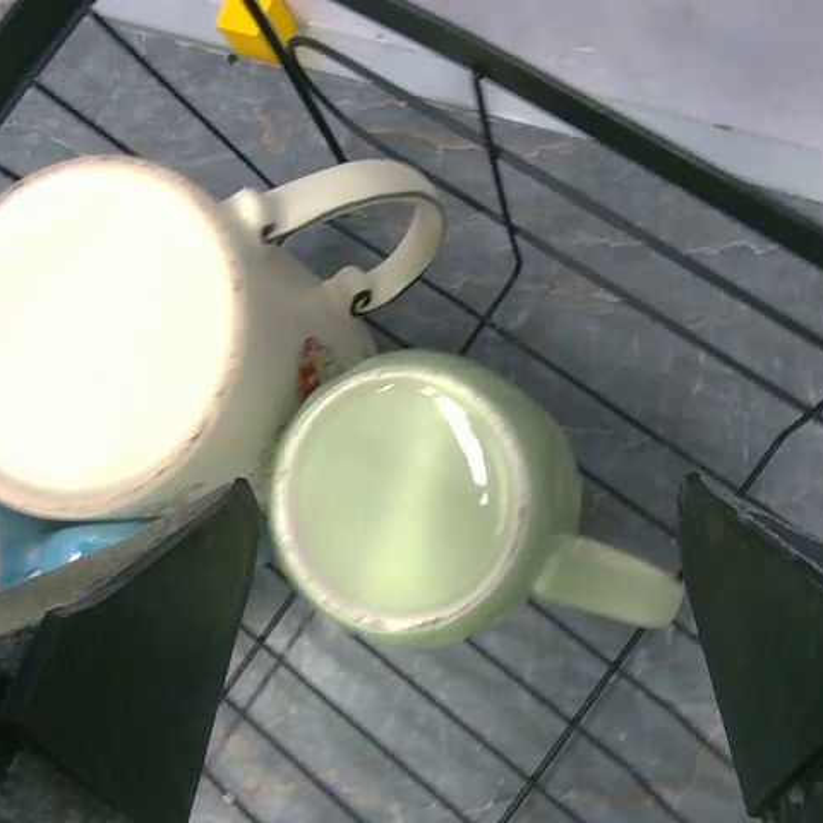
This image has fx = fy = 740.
Operator: Which direction should the cream cup seen at (93, 335) be nudged, left or right, to bring it sideways toward the pale green cup seen at (424, 498) in the picture?
Robot: right
Operator: To put a marker next to the cream cup seen at (93, 335) on the side farthest from the pale green cup seen at (424, 498), should it go on the left or right of the cream cup seen at (93, 335) in the photo?
Robot: left
Operator: If a gradient fades the image to black at its bottom edge, which of the pale green cup seen at (424, 498) or the cream cup seen at (93, 335) would be dimmed more?
Robot: the pale green cup
